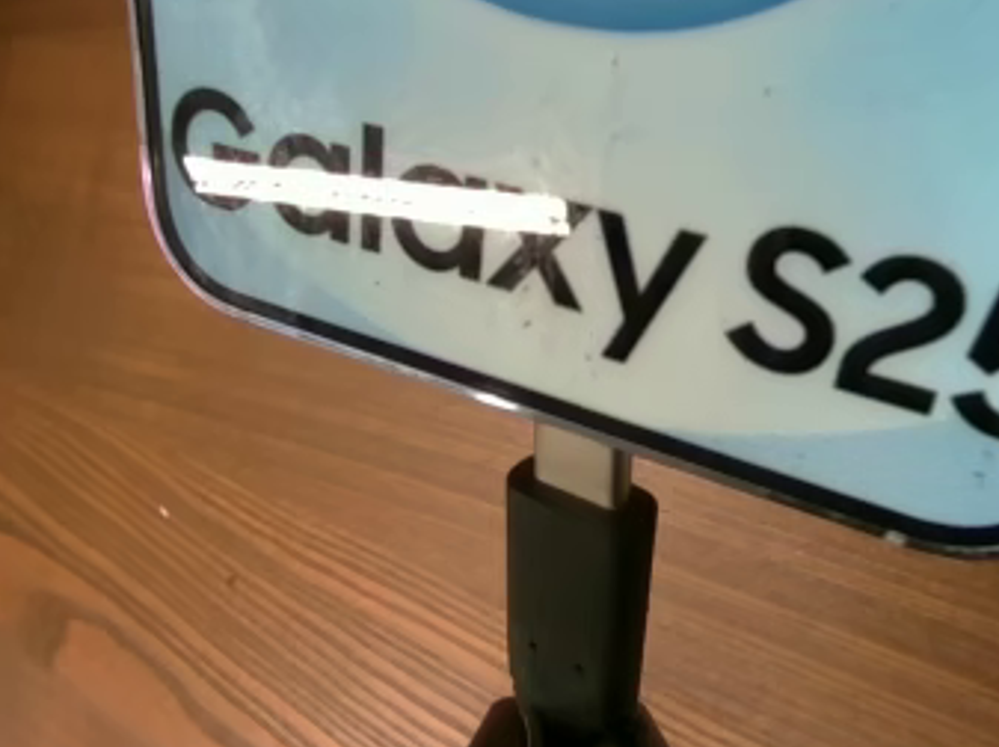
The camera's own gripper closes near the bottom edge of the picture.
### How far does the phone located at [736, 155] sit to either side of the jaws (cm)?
1.0 cm to the right

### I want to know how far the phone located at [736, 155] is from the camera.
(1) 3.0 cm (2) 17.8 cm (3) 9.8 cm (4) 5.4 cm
4

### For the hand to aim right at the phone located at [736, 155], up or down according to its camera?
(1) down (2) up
2

